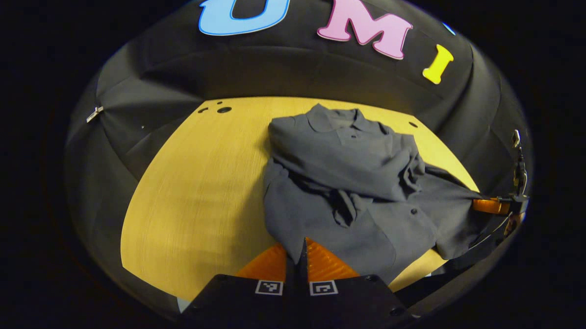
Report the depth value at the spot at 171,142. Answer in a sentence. The spot at 171,142 has a depth from the camera of 36.7 cm.
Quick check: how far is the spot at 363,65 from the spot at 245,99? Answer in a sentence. A string stretched from the spot at 363,65 to the spot at 245,99 would measure 49.8 cm.
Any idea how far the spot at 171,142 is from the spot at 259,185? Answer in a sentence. In the real scene, the spot at 171,142 and the spot at 259,185 are separated by 33.9 cm, point to point.
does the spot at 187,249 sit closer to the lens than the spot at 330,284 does No
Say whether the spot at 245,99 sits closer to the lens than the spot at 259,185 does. No
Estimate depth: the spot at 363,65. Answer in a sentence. The estimated depth of the spot at 363,65 from the camera is 44.1 cm.
